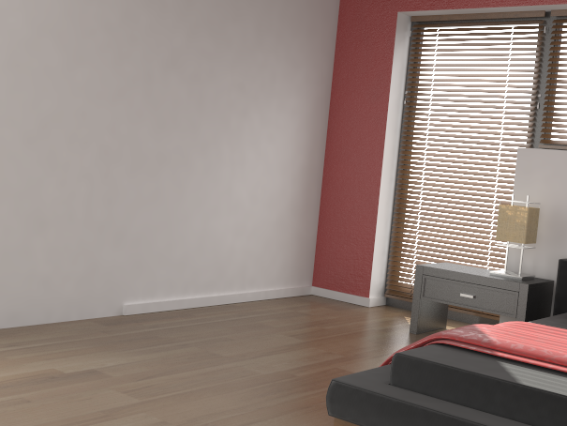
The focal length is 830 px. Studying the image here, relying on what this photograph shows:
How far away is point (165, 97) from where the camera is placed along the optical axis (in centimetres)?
488

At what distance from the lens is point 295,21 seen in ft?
19.0

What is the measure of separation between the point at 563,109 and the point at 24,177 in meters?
3.36

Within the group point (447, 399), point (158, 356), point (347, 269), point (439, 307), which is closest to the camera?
point (447, 399)

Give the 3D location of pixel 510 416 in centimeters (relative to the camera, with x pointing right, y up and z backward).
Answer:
(76, -68, -290)

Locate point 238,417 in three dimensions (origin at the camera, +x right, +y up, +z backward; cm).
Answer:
(-17, -77, -318)

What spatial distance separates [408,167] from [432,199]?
0.98 ft

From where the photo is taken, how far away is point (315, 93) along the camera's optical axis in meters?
6.07

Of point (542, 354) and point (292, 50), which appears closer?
point (542, 354)

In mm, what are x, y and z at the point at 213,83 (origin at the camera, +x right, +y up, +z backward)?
(-442, 812, -5191)

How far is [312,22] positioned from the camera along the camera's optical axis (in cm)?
595

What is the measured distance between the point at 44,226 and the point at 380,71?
279 centimetres

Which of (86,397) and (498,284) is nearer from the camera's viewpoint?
(86,397)

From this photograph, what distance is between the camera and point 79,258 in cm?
450

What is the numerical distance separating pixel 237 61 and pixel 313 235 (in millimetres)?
1559

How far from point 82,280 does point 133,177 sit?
66cm

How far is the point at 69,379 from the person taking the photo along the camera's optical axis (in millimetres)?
3413

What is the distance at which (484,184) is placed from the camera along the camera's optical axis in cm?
570

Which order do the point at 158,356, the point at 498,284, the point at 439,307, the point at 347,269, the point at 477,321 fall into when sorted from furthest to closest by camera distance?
the point at 347,269
the point at 477,321
the point at 439,307
the point at 498,284
the point at 158,356

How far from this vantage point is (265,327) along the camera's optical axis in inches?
194

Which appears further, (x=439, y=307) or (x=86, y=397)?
(x=439, y=307)

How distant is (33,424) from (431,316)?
3063mm

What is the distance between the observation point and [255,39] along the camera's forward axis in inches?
215
